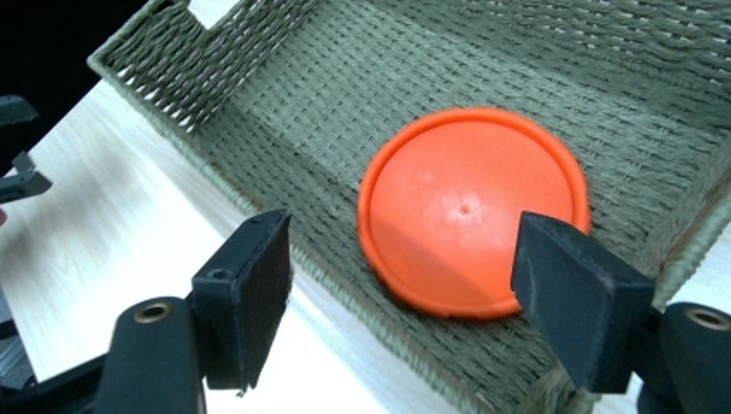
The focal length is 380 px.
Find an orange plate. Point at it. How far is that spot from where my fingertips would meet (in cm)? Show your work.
Where the fingertips would meet: at (394, 228), depth ≈ 11.2 cm
Orange plate: at (473, 168), depth ≈ 26.2 cm
Forward = object depth - fingertip depth = 26.2 - 11.2 = 15.0 cm
Right of the fingertips ≈ 6.7 cm
Down from the fingertips ≈ -3.4 cm
Total distance = √(forward² + right² + down²) = √(15.0² + 6.7² + (-3.4)²) = 16.8 cm
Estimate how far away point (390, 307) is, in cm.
25.8
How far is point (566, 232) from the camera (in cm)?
8.6
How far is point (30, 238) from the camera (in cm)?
42.5
